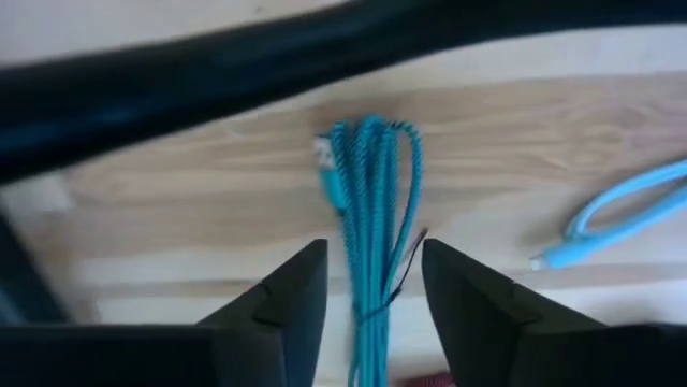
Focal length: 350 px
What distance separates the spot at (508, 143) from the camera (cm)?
About 14.8 cm
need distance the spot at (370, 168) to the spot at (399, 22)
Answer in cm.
About 5.4 cm
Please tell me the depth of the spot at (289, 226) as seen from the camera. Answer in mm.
About 170 mm
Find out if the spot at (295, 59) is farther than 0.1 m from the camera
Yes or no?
Yes
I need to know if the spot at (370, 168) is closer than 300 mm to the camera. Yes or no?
Yes
